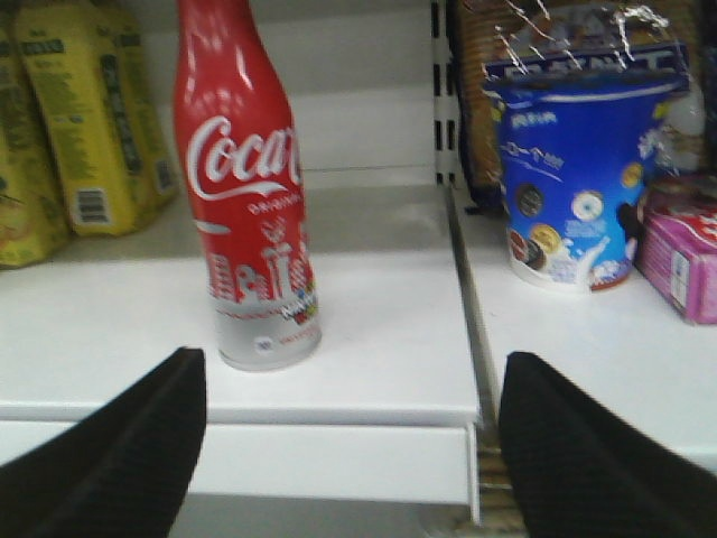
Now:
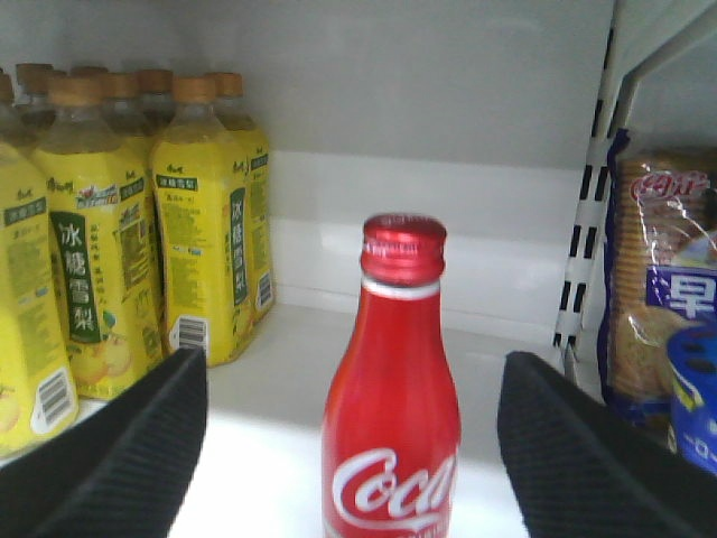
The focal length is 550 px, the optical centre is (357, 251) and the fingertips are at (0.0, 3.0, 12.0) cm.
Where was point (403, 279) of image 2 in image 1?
out of view
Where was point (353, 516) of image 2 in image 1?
[209, 191]
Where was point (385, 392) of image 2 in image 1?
[210, 72]
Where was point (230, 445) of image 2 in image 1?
[135, 275]
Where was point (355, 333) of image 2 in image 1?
[181, 32]
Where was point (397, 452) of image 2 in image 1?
[229, 119]
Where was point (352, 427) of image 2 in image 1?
[190, 109]
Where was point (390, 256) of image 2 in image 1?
out of view
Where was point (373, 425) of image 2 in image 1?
[205, 97]
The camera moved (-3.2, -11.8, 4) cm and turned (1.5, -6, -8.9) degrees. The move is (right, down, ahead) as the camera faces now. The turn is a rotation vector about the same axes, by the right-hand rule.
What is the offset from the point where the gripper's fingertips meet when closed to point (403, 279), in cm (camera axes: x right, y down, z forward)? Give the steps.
Match in image 1: out of view, so can't triangulate
Depth ≈ 17.5 cm
Right of the camera = (x − centre x) × depth ÷ focal length = (403 − 357) × 17.5 ÷ 550 = 1.5 cm
Down from the camera = (y − centre y) × depth ÷ focal length = (279 − 251) × 17.5 ÷ 550 = 0.9 cm
Offset = (right, down, depth) − fingertips = (1.5, 0.9, 17.5) − (0.0, 3.0, 12.0) = (1.5, -2.1, 5.5) cm
If I closed now, would that point be between the fingertips? no
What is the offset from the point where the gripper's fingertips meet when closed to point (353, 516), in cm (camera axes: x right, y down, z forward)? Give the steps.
Match in image 1: (209, 191)
Lens distortion: small
With the camera's turn undone = (209, 191) rotated by (-1.5, 6, 8.9) degrees = (279, 189)
Shift in y = 189 − 516 = -327 px
Pixels from centre = 189 − 251 = -62 px
Depth = (focal length × move down − pixels from centre × move ahead) ÷ shift = (550 × (-11.8) − (-62) × 4) ÷ (-327) = (-6490 − (-248)) ÷ (-327) = -6242 ÷ (-327) = 19.1 cm
Right of the camera = (x − centre x) × depth ÷ focal length = (353 − 357) × 19.1 ÷ 550 = -0.1 cm
Down from the camera = (y − centre y) × depth ÷ focal length = (516 − 251) × 19.1 ÷ 550 = 9.2 cm
Offset = (right, down, depth) − fingertips = (-0.1, 9.2, 19.1) − (0.0, 3.0, 12.0) = (-0.1, 6.2, 7.1) cm
If I closed now, would that point be between the fingertips? no
